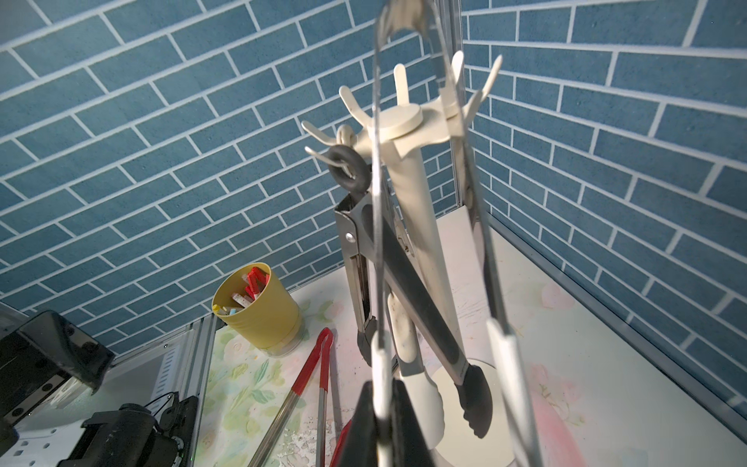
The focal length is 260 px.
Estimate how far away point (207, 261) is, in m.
0.621
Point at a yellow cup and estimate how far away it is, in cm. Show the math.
Location: (268, 323)
Endpoints: (230, 275), (290, 351)
Size in the image = √((290 − 230)² + (351 − 275)²) = 97 px
Actual size ≈ 18.9 cm
Distance from the camera = focal length × actual size ÷ size in the image = 260 × 18.9 ÷ 97 = 50.7 cm
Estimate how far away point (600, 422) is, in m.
0.346
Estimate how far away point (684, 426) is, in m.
0.322
